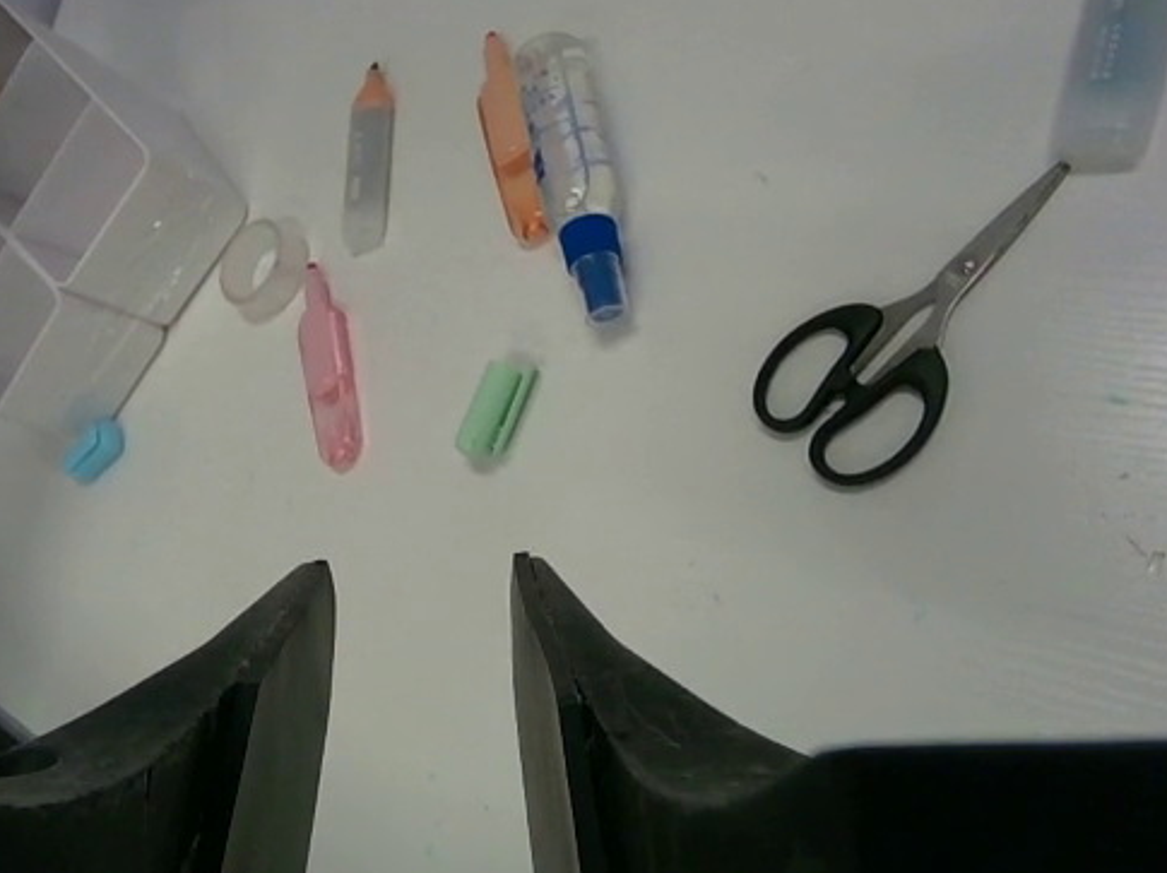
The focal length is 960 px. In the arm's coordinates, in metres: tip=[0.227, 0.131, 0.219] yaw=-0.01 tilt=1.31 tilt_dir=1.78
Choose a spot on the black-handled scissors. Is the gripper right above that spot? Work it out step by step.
Black-handled scissors: at (913, 364)
Spot straight below the gripper: (844, 685)
Error right in the picture ≈ 0.039 m
Error up in the picture ≈ 0.094 m
Picture right, in the arm's axes = (cos(yaw), sin(yaw)) = (cos(-0.01), sin(-0.01)) = (1.000, -0.010)
Picture up, in the arm's axes = (-sin(yaw), cos(yaw)) = (0.010, 1.000)
Move = error right × picture right + error up × picture up = 0.039 × (1.000, -0.010) + 0.094 × (0.010, 1.000) = (0.040, 0.094) m
Goal = tip + move = (0.227, 0.131) + (0.040, 0.094) = (0.267, 0.225) m
Length of the move = √(0.040² + 0.094²) = 0.102 m
Lined up (within 0.02 m)? 0.102 ≥ 0.02, so no
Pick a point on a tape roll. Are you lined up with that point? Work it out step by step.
Tape roll: at (265, 260)
Spot straight below the gripper: (844, 685)
Error right in the picture ≈ -0.266 m
Error up in the picture ≈ 0.248 m
Picture right, in the arm's axes = (cos(yaw), sin(yaw)) = (cos(-0.01), sin(-0.01)) = (1.000, -0.010)
Picture up, in the arm's axes = (-sin(yaw), cos(yaw)) = (0.010, 1.000)
Move = error right × picture right + error up × picture up = -0.266 × (1.000, -0.010) + 0.248 × (0.010, 1.000) = (-0.264, 0.251) m
Goal = tip + move = (0.227, 0.131) + (-0.264, 0.251) = (-0.037, 0.382) m
Length of the move = √((-0.264)² + 0.251²) = 0.364 m
Lined up (within 0.02 m)? 0.364 ≥ 0.02, so no
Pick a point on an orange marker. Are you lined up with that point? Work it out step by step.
Orange marker: at (501, 109)
Spot straight below the gripper: (844, 685)
Error right in the picture ≈ -0.102 m
Error up in the picture ≈ 0.257 m
Picture right, in the arm's axes = (cos(yaw), sin(yaw)) = (cos(-0.01), sin(-0.01)) = (1.000, -0.010)
Picture up, in the arm's axes = (-sin(yaw), cos(yaw)) = (0.010, 1.000)
Move = error right × picture right + error up × picture up = -0.102 × (1.000, -0.010) + 0.257 × (0.010, 1.000) = (-0.099, 0.258) m
Goal = tip + move = (0.227, 0.131) + (-0.099, 0.258) = (0.128, 0.389) m
Length of the move = √((-0.099)² + 0.258²) = 0.276 m
Lined up (within 0.02 m)? 0.276 ≥ 0.02, so no
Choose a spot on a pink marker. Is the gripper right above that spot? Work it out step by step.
Pink marker: at (323, 325)
Spot straight below the gripper: (844, 685)
Error right in the picture ≈ -0.217 m
Error up in the picture ≈ 0.190 m
Picture right, in the arm's axes = (cos(yaw), sin(yaw)) = (cos(-0.01), sin(-0.01)) = (1.000, -0.010)
Picture up, in the arm's axes = (-sin(yaw), cos(yaw)) = (0.010, 1.000)
Move = error right × picture right + error up × picture up = -0.217 × (1.000, -0.010) + 0.190 × (0.010, 1.000) = (-0.215, 0.192) m
Goal = tip + move = (0.227, 0.131) + (-0.215, 0.192) = (0.012, 0.323) m
Length of the move = √((-0.215)² + 0.192²) = 0.288 m
Lined up (within 0.02 m)? 0.288 ≥ 0.02, so no
